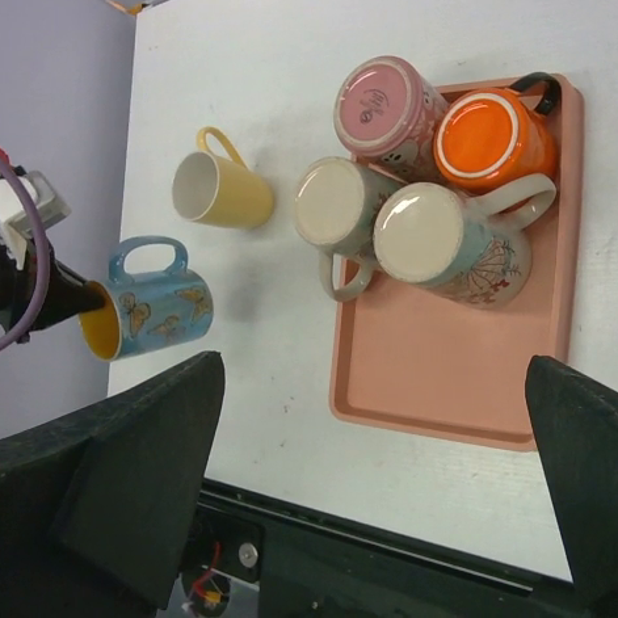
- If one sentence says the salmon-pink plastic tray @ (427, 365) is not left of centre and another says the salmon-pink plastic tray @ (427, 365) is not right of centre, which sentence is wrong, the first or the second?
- The second.
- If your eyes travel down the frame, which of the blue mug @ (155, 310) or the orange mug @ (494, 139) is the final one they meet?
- The blue mug.
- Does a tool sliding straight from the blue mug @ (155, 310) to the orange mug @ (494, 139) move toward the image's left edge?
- No.
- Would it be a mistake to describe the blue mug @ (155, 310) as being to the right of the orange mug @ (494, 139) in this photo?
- Yes.
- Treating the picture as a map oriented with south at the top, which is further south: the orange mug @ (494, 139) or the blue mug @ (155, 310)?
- The orange mug.
